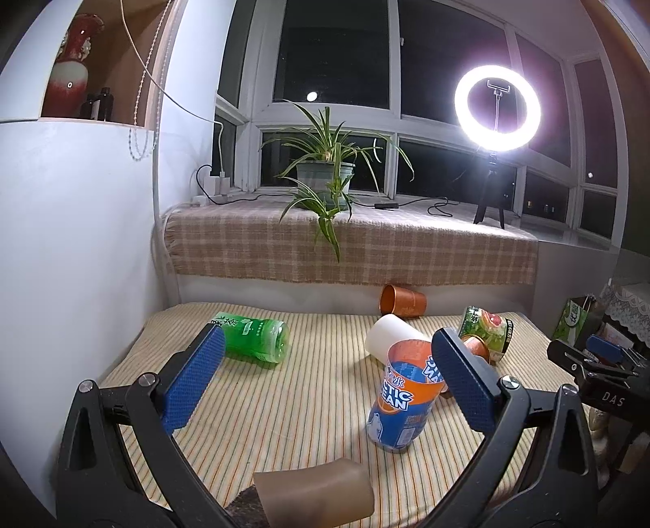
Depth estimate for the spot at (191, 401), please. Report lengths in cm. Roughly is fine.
7 cm
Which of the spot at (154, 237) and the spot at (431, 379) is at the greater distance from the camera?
The spot at (154, 237)
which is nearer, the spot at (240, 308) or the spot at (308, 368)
The spot at (308, 368)
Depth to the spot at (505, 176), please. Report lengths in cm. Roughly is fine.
120 cm
